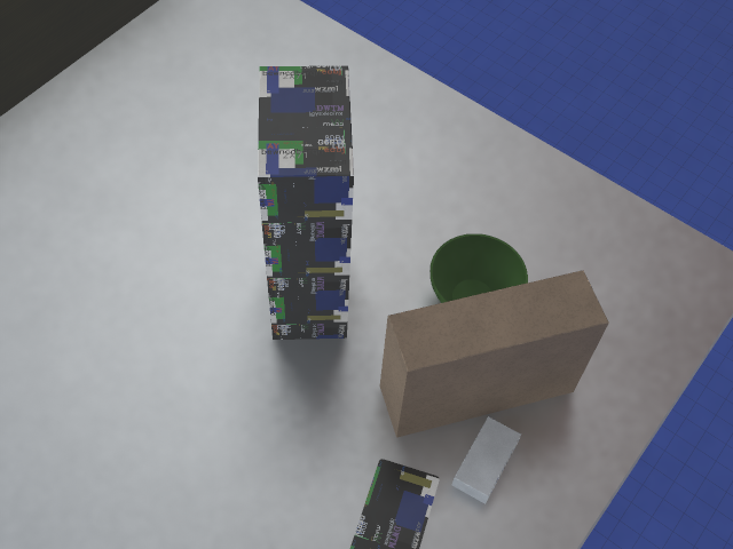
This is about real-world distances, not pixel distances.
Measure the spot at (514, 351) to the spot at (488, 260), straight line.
17.7 centimeters
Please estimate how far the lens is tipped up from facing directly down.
33 deg
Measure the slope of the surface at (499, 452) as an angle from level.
0 deg
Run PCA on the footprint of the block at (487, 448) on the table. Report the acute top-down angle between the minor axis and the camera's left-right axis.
27 deg
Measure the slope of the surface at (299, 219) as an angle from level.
90 deg
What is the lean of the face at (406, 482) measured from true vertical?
90 deg
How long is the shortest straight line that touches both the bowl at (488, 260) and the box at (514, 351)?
2.0 centimeters
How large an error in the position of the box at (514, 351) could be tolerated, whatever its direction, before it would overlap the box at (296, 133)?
5.7 centimeters
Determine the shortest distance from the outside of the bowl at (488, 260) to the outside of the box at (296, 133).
7.7 centimeters
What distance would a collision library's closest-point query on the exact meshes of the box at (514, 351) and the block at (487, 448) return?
0.9 centimeters
